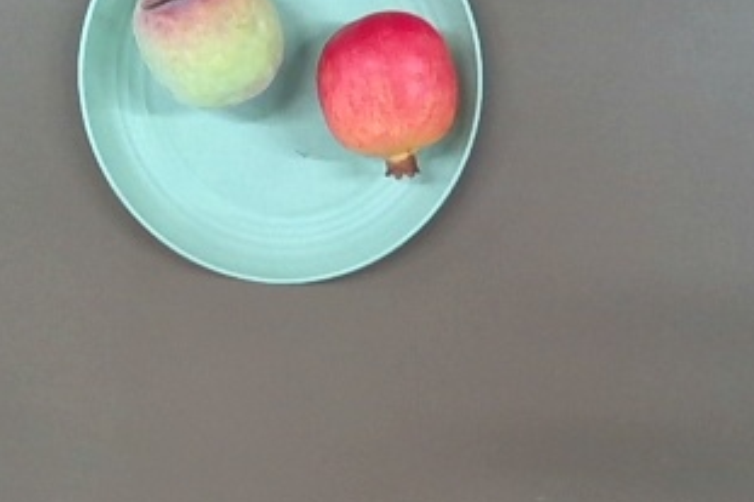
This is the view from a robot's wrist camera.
If each had a box made to fit it snugly and you swapped their boxes, which would not fit in its new box, the pomegranate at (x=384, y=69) or the green plate at (x=250, y=190)?
the green plate

If a camera held a short fixed distance away must tile images to capture a whole object, which of the green plate at (x=250, y=190) or the pomegranate would need fewer tiles?
the pomegranate

